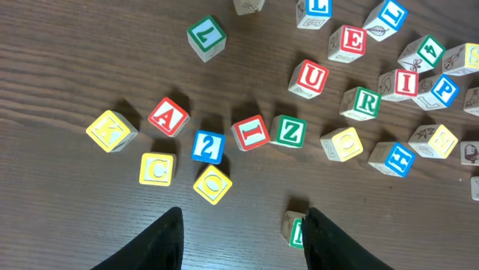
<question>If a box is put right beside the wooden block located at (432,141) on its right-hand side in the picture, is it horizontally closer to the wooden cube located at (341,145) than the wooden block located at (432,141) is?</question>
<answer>no</answer>
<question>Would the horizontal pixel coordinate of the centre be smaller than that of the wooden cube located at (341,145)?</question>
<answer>yes</answer>
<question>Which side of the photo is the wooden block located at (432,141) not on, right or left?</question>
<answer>left</answer>
